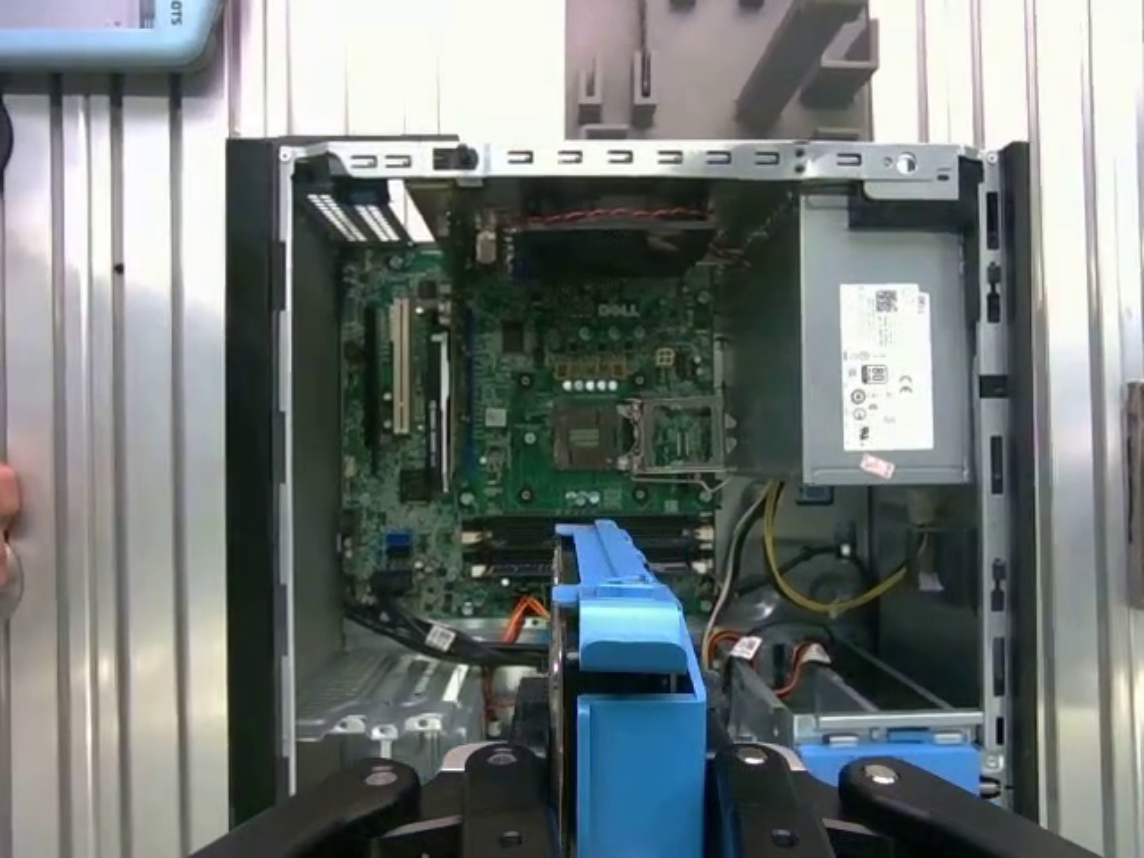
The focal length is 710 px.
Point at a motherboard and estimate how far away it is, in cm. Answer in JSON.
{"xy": [513, 406], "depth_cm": 47.2}
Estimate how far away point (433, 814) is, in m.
0.106
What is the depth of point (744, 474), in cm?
42.8
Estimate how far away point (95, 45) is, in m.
0.463
